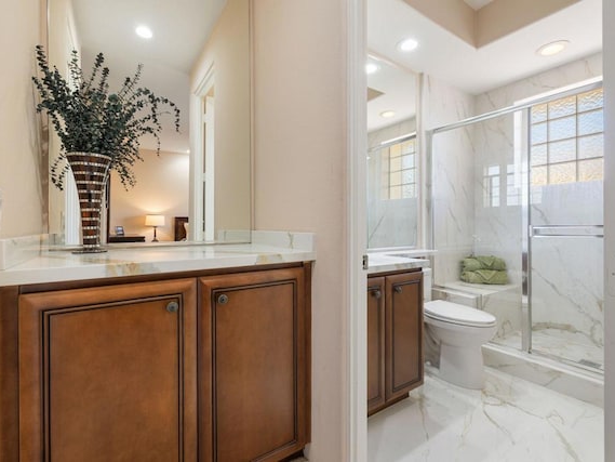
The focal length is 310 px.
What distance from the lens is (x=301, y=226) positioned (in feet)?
4.74

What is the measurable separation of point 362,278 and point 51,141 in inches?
55.4

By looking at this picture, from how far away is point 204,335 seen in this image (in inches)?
43.8

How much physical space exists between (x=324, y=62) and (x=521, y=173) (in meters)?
2.54

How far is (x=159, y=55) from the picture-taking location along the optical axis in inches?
63.2

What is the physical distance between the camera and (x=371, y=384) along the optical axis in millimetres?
1624

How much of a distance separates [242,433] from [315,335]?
46 cm

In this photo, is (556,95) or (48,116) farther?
(556,95)

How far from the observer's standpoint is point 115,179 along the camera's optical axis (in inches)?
58.6

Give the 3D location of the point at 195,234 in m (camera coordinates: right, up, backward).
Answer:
(-0.62, -0.02, -1.72)

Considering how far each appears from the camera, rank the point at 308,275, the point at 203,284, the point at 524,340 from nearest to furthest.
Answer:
the point at 203,284, the point at 308,275, the point at 524,340

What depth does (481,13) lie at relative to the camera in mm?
2453

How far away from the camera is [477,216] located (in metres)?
3.21

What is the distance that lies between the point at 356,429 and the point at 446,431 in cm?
77

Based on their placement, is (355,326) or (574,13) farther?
(574,13)

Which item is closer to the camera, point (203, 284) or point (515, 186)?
point (203, 284)

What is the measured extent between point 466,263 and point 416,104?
1607 mm

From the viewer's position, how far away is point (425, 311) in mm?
2246

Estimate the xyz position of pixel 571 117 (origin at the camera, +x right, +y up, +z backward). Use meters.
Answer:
(2.29, 0.99, -2.71)

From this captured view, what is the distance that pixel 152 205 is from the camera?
1.60m

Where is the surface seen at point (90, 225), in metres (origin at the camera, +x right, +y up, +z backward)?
(-0.90, 0.02, -1.30)

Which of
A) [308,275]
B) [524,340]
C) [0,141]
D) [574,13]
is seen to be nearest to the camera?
[0,141]

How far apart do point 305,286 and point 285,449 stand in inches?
26.5
